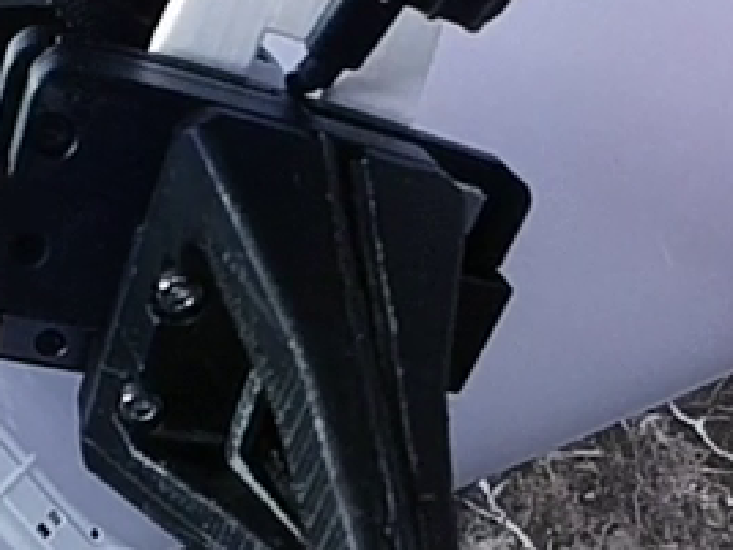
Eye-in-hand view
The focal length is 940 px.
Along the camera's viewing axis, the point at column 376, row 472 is 10.6cm out.
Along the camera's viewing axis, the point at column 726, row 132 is 67.9cm out.
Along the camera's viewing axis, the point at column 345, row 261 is 12.5cm out.
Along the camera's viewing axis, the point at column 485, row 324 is 19.3cm out.
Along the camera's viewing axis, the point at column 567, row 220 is 68.6cm out.
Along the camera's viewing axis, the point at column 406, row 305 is 12.8cm out.
